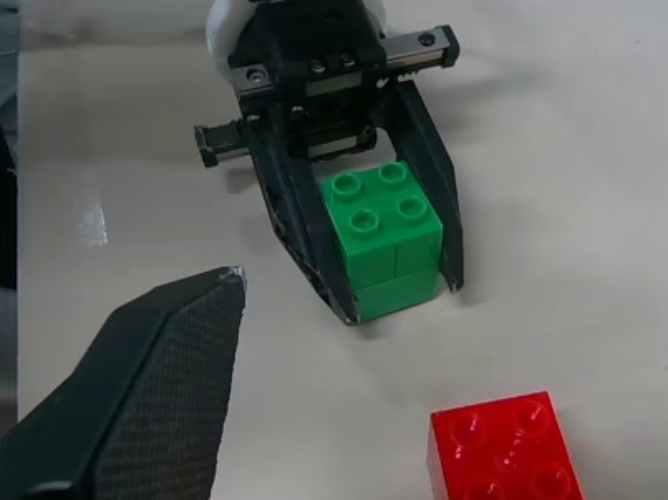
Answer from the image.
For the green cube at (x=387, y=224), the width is 1.2 inches.
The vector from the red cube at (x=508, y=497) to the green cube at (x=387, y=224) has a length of 3.2 inches.
